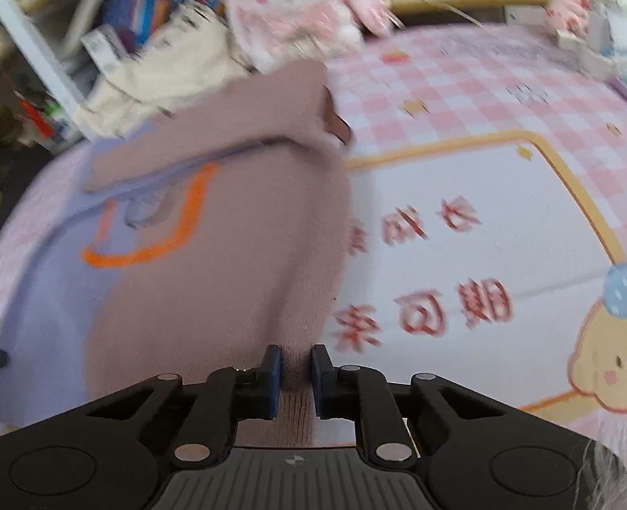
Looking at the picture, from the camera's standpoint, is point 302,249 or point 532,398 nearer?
point 532,398

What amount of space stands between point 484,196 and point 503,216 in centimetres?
2.0

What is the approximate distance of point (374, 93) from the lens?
320 mm

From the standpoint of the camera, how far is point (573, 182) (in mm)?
189

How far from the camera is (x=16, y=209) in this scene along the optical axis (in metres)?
0.515

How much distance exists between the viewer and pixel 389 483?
1.85 inches

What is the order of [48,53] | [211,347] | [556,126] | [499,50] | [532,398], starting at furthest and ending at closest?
[48,53]
[499,50]
[556,126]
[211,347]
[532,398]

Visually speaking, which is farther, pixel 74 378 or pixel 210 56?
pixel 210 56

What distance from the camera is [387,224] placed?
0.701ft

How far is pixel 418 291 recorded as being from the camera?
179 millimetres

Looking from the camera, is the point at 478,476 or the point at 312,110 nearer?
the point at 478,476

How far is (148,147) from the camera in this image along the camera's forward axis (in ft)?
1.151

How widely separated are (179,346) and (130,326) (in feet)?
0.157

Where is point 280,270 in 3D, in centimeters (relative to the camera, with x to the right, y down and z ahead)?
(-1.8, 0.8, 18.7)

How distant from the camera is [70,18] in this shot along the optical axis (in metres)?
0.468

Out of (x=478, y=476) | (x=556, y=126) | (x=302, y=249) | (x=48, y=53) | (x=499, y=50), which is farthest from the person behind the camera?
(x=48, y=53)

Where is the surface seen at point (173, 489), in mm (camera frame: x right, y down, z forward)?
(-22, 38, 42)

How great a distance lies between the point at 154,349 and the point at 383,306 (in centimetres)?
13.3

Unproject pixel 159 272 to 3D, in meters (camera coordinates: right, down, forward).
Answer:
(-0.113, 0.012, 0.235)

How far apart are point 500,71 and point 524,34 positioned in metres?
0.166

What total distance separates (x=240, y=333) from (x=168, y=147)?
0.256 m

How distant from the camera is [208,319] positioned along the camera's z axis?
0.181m

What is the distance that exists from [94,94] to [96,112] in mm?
37
